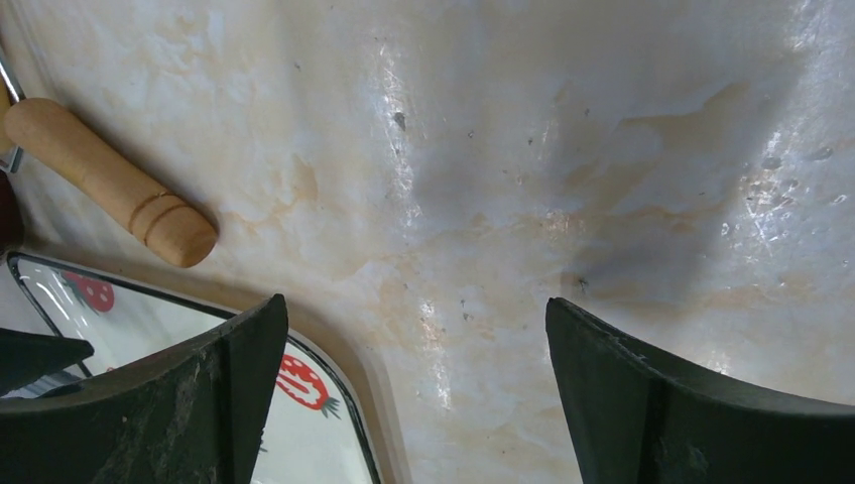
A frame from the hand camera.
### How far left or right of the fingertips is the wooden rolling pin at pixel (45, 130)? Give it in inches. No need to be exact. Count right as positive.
-7

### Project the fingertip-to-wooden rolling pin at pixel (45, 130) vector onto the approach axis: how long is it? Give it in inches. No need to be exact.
4

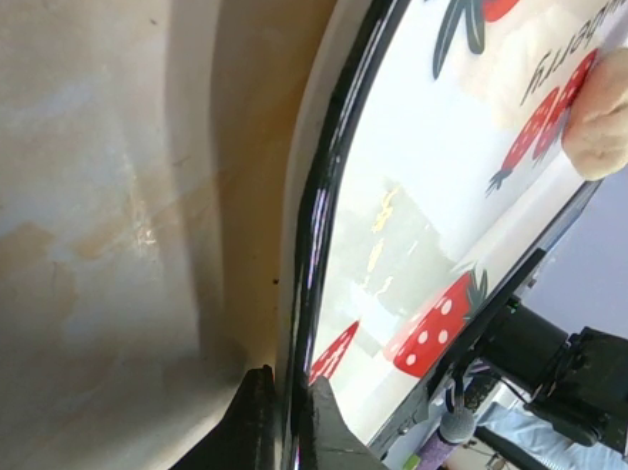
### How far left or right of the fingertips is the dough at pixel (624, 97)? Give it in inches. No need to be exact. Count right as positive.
+5

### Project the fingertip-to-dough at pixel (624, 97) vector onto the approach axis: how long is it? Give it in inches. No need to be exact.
5

